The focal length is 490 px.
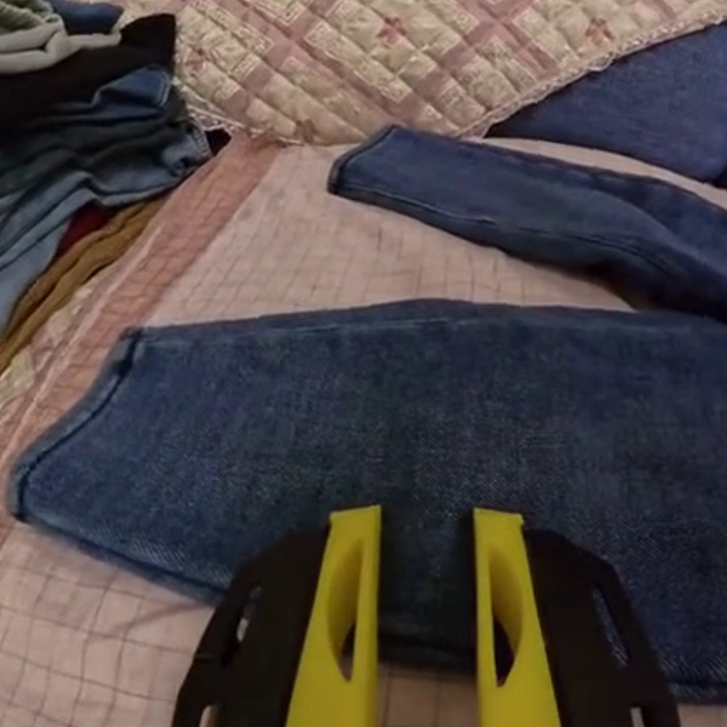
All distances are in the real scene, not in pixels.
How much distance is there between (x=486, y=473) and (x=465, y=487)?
12 millimetres

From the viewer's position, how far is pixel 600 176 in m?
0.475

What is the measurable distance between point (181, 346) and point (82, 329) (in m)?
0.140

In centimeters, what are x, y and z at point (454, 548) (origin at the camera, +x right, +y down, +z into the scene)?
(3.5, 7.0, 17.5)

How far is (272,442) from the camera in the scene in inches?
9.07

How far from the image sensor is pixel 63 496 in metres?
0.214

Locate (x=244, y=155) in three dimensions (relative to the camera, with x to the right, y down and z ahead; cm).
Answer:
(-15.1, -26.7, 61.0)

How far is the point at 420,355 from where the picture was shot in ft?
0.868

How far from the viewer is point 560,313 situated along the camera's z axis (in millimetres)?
287

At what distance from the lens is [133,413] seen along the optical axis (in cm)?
26.0

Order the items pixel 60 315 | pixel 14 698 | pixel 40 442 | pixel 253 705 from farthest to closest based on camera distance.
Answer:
pixel 60 315, pixel 40 442, pixel 14 698, pixel 253 705

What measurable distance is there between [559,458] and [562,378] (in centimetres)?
5.6

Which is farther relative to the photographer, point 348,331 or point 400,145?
point 400,145

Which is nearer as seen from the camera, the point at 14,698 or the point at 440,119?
the point at 14,698

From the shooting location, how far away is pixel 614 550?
0.539 ft

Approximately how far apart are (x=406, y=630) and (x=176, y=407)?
0.170 metres

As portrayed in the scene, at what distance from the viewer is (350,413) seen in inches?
9.40

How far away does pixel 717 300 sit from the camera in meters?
0.290

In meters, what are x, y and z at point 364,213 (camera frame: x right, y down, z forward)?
(-0.002, -0.140, 0.461)

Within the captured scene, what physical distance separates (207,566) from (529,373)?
181mm

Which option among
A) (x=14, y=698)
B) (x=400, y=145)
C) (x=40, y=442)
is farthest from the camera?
(x=400, y=145)

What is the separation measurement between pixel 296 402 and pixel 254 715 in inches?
7.48

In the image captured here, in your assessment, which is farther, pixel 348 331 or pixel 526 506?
pixel 348 331
